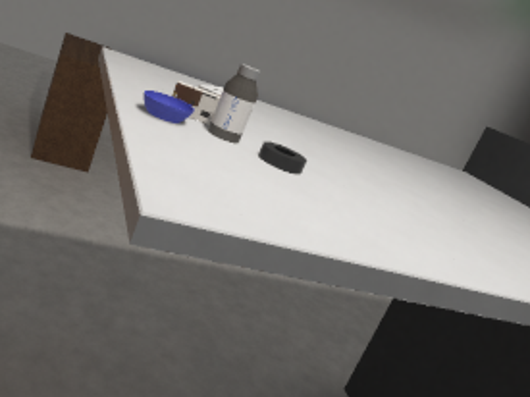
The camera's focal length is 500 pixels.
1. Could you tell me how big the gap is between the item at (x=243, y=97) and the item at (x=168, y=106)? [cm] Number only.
3.0
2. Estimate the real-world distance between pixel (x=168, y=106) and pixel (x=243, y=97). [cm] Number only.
10.5
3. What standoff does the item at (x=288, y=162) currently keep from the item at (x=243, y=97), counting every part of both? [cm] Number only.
3.5
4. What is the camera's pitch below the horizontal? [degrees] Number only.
17
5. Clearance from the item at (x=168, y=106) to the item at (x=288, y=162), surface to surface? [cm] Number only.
10.7
